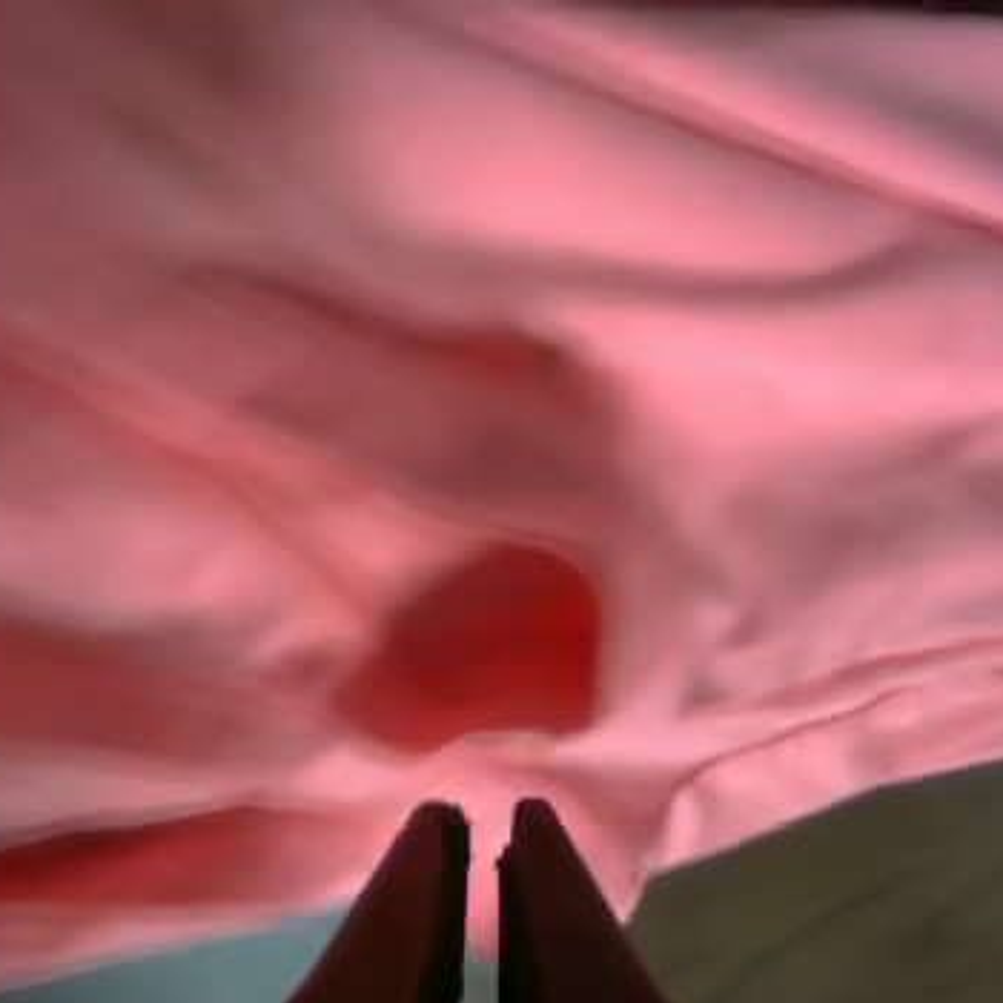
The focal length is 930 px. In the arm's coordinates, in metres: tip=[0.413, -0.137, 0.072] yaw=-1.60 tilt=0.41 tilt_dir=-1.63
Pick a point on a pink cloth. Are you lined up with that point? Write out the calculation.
Pink cloth: pixel (288, 416)
Going straight down, the gripper lands at: (285, 526)
Error right in the picture ≈ 0.001 m
Error up in the picture ≈ 0.019 m
Picture right, in the arm's axes = (cos(yaw), sin(yaw)) = (cos(-1.60), sin(-1.60)) = (-0.029, -1.000)
Picture up, in the arm's axes = (-sin(yaw), cos(yaw)) = (1.000, -0.029)
Move = error right * picture right + error up * picture up = 0.001 * (-0.029, -1.000) + 0.019 * (1.000, -0.029) = (0.019, -0.002) m
Target = tip + move = (0.413, -0.137) + (0.019, -0.002) = (0.432, -0.139) m
Distance to move = sqrt(0.019^2 + (-0.002)^2) = 0.019 m
Lined up (within 0.02 m)? 0.019 < 0.02, so yes
